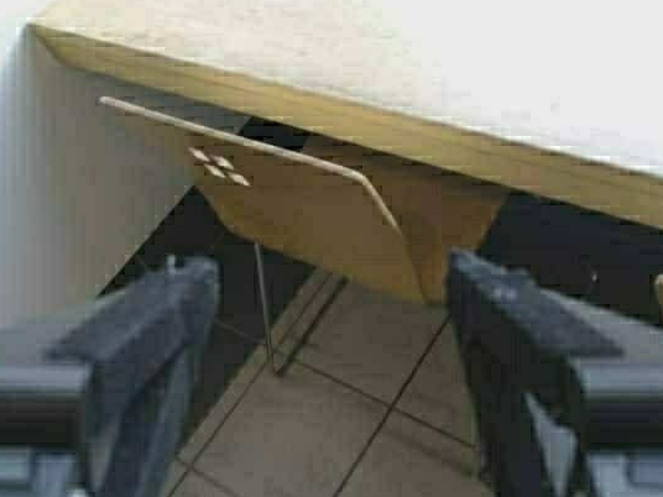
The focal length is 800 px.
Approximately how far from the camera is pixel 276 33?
1.022 metres

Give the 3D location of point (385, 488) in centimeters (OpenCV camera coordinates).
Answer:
(8.8, 39.5, 131.1)

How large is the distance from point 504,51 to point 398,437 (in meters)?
0.730

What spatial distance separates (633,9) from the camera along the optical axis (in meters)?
0.847

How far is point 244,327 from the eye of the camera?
1588 millimetres

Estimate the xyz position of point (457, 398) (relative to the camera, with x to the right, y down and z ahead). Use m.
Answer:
(0.215, 0.258, 1.365)

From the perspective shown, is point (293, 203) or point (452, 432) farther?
point (452, 432)

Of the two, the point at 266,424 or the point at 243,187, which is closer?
the point at 243,187

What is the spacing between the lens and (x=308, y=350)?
4.967 ft

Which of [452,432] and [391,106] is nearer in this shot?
[391,106]

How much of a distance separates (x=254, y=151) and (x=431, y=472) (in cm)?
74.3

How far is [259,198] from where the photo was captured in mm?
930

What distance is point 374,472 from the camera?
133.3 cm

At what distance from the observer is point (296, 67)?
3.173 ft

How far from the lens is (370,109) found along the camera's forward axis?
891 millimetres

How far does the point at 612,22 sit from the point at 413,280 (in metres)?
0.365

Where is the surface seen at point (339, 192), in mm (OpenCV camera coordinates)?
(8, -56, 790)

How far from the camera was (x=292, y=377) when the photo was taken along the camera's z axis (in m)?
1.489

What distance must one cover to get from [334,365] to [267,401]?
13.9 centimetres

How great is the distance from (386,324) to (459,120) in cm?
72.2

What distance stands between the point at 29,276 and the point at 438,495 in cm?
78.6
